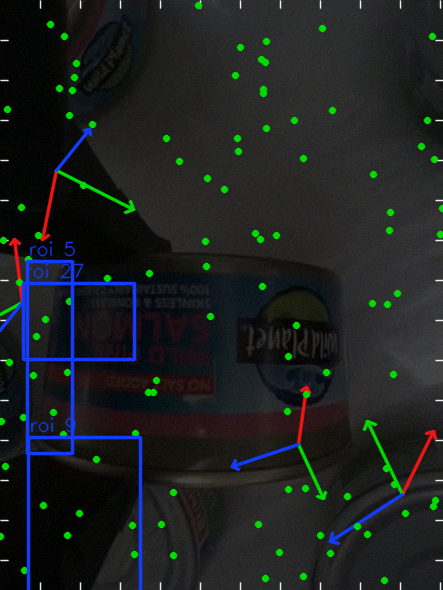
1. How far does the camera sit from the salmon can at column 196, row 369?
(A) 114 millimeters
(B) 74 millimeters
B
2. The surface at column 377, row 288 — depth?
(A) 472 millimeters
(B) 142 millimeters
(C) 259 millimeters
B
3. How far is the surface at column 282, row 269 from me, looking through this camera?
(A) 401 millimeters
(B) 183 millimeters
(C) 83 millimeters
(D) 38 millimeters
C
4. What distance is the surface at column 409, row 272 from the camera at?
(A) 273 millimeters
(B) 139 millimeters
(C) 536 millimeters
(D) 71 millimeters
B
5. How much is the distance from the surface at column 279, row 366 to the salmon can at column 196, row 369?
17 millimeters.
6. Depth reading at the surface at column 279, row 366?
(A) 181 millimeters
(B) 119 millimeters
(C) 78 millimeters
C
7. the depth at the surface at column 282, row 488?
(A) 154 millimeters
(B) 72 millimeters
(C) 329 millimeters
A
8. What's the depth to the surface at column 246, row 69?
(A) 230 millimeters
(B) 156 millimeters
B
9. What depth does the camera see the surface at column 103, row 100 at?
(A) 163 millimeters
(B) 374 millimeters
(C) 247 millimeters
A
